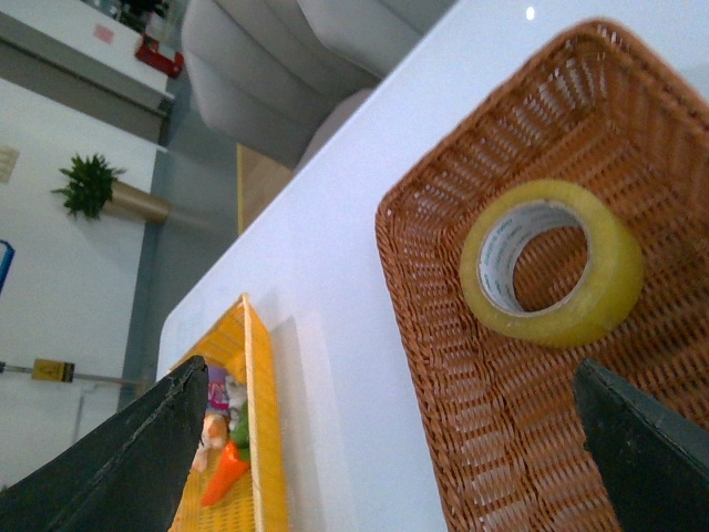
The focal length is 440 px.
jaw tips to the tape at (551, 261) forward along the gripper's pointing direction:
22.2 centimetres
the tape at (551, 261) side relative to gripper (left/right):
right
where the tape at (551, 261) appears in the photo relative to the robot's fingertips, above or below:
above
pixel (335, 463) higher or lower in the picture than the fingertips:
lower
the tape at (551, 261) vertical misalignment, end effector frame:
down: 9.3 centimetres
